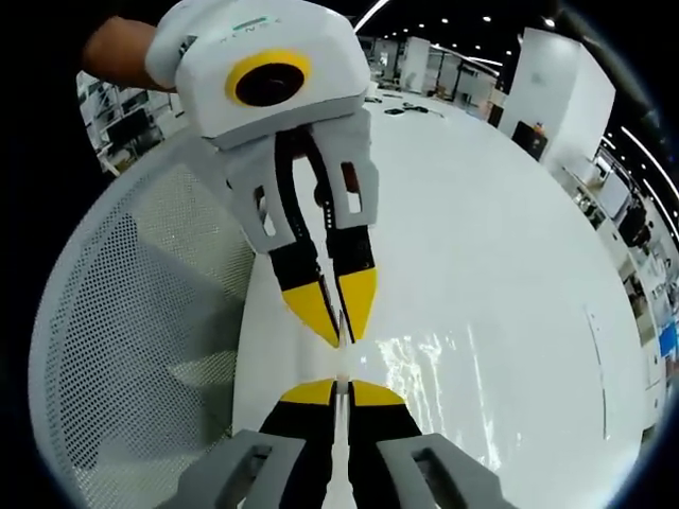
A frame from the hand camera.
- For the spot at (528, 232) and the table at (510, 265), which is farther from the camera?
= spot at (528, 232)
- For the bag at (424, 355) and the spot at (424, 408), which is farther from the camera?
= bag at (424, 355)
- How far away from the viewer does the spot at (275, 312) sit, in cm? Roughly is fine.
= 21
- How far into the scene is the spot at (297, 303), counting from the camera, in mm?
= 121
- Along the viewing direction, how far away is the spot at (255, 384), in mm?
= 166
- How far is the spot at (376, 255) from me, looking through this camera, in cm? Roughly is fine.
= 26
